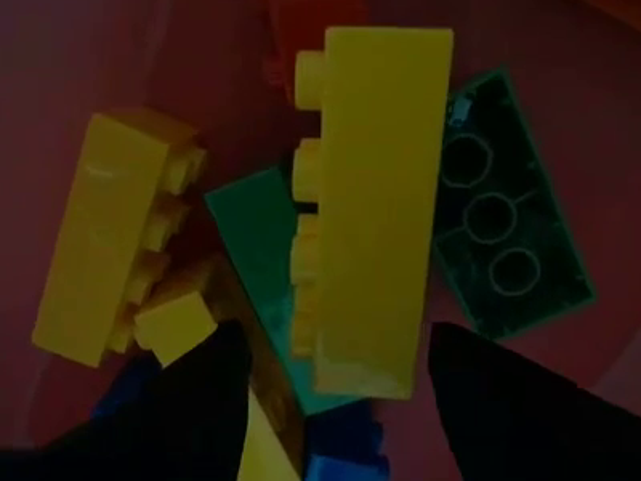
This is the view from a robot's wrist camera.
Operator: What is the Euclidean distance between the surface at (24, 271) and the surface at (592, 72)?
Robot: approximately 0.176 m
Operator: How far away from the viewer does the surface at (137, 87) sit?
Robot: approximately 0.144 m
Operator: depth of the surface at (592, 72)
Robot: approximately 0.141 m
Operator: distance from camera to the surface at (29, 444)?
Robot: approximately 0.182 m
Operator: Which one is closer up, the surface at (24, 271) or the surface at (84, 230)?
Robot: the surface at (84, 230)
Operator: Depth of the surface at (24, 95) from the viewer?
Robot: approximately 0.145 m
